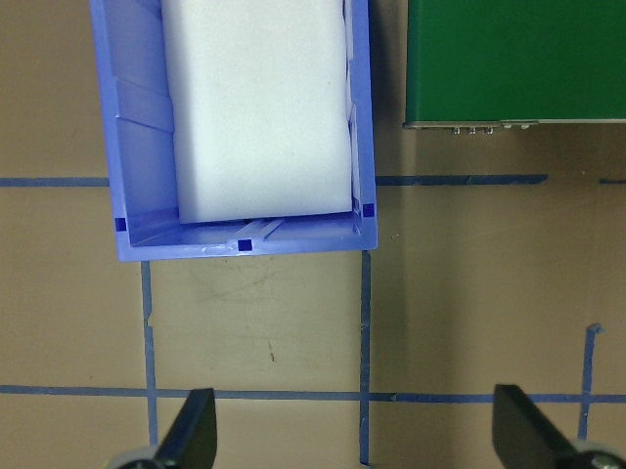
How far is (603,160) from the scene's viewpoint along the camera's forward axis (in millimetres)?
452

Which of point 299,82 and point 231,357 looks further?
point 231,357

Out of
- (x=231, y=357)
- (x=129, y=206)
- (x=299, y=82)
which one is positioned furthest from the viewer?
(x=231, y=357)

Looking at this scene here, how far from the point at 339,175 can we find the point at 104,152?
253mm

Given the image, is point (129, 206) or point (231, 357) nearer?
point (129, 206)

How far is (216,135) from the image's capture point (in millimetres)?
430

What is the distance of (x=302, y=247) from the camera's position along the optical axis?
33.3cm

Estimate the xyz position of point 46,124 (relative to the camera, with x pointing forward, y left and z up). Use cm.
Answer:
(47.8, 28.6, 11.7)

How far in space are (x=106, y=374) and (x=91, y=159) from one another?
239mm

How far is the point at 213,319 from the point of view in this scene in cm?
49.4

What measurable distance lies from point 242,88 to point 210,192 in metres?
0.103

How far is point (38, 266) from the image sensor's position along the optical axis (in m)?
0.497

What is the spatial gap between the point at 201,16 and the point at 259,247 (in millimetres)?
237

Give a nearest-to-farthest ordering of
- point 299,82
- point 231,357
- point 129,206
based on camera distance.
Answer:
point 129,206 < point 299,82 < point 231,357

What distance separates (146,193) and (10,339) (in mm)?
289

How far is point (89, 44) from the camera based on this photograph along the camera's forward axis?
0.465 m

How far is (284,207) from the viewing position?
1.434 feet

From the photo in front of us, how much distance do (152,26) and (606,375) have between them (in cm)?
57.1

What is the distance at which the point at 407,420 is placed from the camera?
1.629 ft

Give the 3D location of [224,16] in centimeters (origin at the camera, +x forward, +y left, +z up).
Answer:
(41.8, 8.5, 20.2)

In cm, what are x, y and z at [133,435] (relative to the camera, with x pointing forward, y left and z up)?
(51.6, 21.0, -22.9)

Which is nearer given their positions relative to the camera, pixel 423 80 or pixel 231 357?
pixel 423 80

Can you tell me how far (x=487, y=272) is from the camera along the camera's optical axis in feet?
1.548
